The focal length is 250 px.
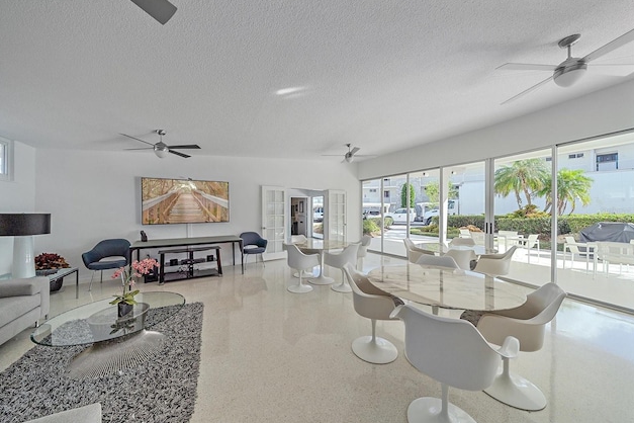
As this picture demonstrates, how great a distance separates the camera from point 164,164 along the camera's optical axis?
5440 millimetres

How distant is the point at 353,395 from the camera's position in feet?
6.07

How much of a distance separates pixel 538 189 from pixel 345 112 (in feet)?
11.7

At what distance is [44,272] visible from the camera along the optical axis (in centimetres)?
370

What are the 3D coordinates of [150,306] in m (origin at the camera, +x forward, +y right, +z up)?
(2.71, -1.82, -1.03)

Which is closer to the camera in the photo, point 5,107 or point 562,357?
point 562,357

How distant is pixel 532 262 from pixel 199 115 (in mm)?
5926

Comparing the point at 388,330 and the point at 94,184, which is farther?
the point at 94,184

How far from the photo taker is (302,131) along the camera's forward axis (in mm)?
4277

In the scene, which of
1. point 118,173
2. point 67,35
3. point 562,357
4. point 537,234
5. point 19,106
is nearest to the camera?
point 67,35

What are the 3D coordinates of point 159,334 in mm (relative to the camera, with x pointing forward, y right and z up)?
(2681, -1705, -1328)

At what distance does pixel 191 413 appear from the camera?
1.69 metres

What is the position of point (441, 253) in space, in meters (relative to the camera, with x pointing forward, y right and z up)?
(3.90, 1.94, -0.65)

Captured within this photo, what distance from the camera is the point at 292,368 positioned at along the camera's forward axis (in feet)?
7.06

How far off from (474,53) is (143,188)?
19.3 ft

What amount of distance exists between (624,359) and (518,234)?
260 centimetres

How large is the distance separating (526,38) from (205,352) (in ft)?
13.1

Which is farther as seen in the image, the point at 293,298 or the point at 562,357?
the point at 293,298

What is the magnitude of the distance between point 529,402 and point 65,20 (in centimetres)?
418

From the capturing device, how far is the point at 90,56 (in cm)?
208

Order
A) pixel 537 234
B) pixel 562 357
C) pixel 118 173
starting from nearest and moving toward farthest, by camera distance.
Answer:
1. pixel 562 357
2. pixel 537 234
3. pixel 118 173

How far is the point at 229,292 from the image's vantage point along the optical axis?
411 centimetres

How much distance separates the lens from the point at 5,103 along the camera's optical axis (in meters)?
2.82
